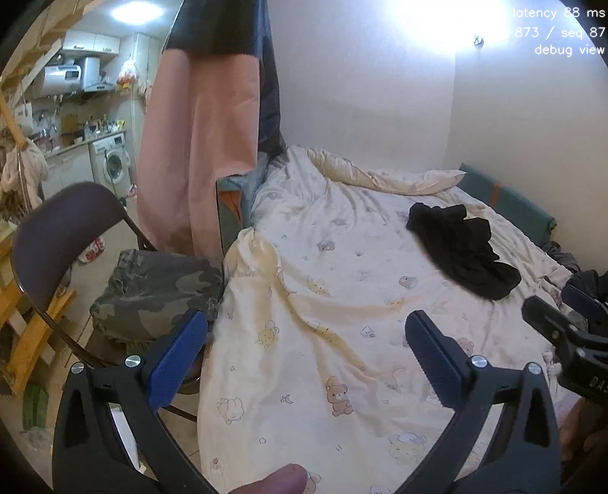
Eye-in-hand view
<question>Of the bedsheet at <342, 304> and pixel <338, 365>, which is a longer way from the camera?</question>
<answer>bedsheet at <342, 304></answer>
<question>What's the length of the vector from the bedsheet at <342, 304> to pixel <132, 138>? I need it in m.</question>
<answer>2.889</answer>
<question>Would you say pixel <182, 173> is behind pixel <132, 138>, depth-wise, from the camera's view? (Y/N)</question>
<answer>N</answer>
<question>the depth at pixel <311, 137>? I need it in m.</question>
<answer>1.642</answer>
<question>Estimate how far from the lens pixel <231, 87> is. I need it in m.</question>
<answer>0.583</answer>
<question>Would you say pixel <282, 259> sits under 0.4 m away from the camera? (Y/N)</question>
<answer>N</answer>
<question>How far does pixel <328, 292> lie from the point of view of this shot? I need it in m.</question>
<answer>0.540</answer>
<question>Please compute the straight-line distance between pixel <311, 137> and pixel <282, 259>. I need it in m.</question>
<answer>1.360</answer>
